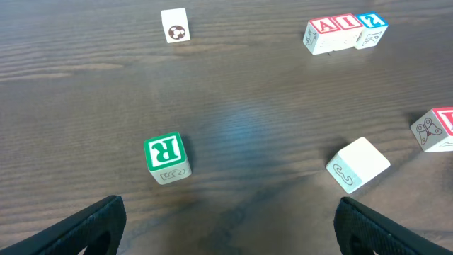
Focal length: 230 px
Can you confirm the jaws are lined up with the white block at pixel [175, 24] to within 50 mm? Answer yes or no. no
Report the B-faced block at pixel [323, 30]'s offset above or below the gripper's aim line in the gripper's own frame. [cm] up 5.6 cm
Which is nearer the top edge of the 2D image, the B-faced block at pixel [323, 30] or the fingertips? the B-faced block at pixel [323, 30]
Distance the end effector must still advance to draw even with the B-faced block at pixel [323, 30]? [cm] 22.1 cm
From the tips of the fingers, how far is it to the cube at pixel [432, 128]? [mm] 218 mm
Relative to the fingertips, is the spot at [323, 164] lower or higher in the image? higher
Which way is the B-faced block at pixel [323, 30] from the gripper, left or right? right
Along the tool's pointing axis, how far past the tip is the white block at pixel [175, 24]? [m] 0.238 m
